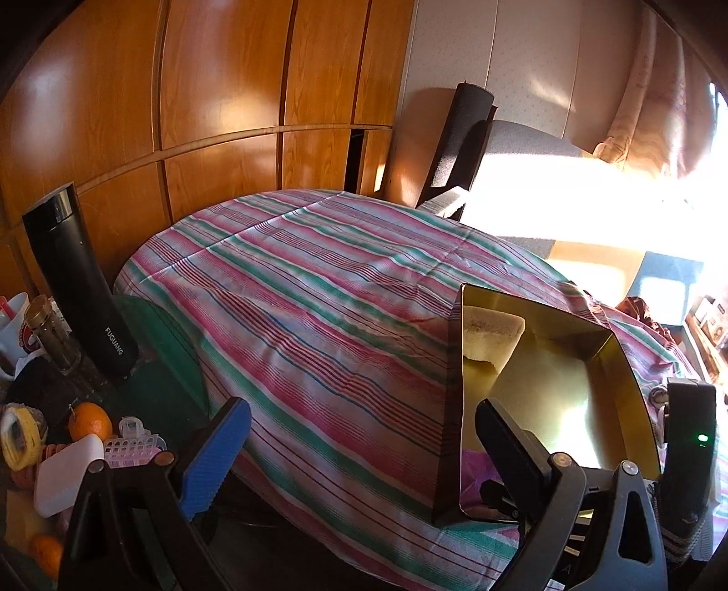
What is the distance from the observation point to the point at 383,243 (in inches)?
19.31

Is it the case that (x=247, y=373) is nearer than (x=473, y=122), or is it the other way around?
(x=247, y=373)

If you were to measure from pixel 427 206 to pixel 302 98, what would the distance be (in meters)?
0.525

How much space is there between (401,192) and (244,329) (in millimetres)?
1294

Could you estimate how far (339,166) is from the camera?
100.5cm

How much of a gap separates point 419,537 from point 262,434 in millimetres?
154

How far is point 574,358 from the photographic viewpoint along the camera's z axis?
0.324 meters

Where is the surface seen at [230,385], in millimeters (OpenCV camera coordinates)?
(-126, 64, 240)

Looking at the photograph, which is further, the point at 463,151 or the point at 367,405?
the point at 463,151

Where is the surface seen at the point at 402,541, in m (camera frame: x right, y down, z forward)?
(0.031, 0.169, 0.161)

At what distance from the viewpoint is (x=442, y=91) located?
0.945 metres

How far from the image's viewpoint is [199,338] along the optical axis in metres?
0.277

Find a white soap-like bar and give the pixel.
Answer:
[68,473]

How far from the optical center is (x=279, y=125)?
25.70 inches

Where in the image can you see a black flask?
(77, 282)

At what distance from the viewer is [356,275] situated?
402mm

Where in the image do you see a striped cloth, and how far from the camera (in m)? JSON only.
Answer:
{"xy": [318, 296], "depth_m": 0.360}

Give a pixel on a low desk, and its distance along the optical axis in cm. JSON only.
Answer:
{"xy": [163, 328], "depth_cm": 28.8}

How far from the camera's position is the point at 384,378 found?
27.4 cm

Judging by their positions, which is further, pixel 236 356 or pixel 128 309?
pixel 128 309

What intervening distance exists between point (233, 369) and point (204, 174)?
566 millimetres
